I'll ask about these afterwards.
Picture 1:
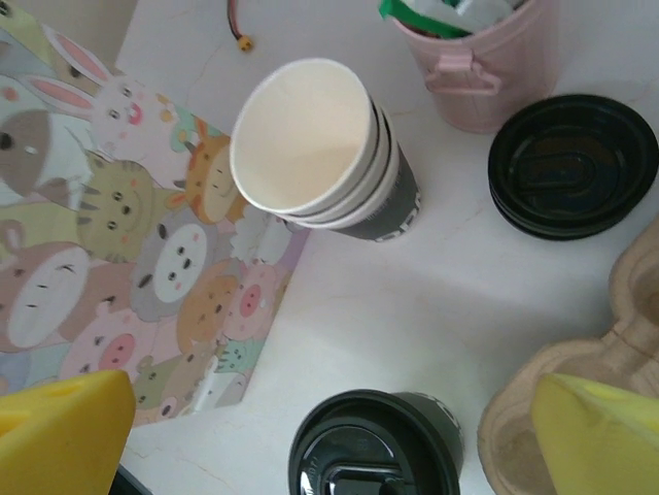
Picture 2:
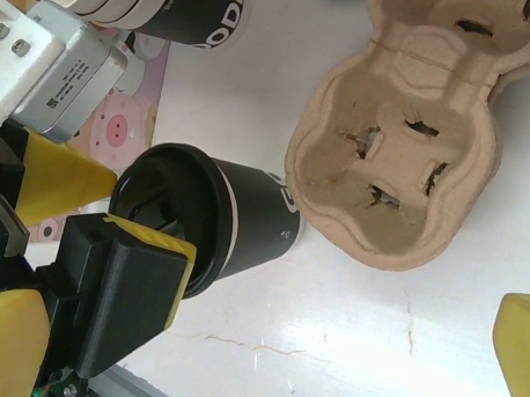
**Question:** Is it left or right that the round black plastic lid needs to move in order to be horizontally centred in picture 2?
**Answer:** right

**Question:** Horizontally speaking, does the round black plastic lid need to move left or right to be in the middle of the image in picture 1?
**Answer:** left

